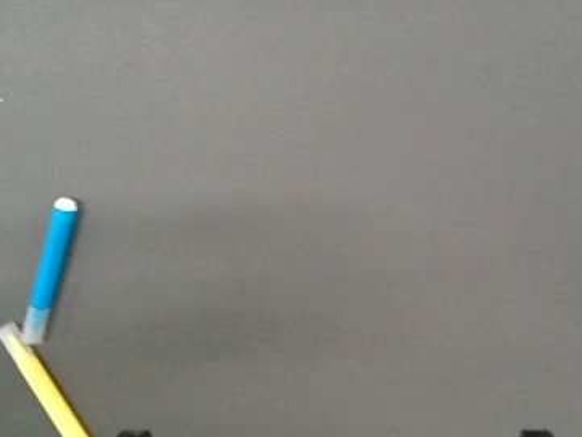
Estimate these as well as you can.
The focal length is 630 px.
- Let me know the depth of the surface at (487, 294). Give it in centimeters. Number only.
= 45.0
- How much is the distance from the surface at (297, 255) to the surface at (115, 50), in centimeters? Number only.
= 19.7
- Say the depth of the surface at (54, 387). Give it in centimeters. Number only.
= 55.3
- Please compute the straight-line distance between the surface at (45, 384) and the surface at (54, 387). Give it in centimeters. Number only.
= 0.7
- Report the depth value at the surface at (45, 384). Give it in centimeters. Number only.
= 55.2
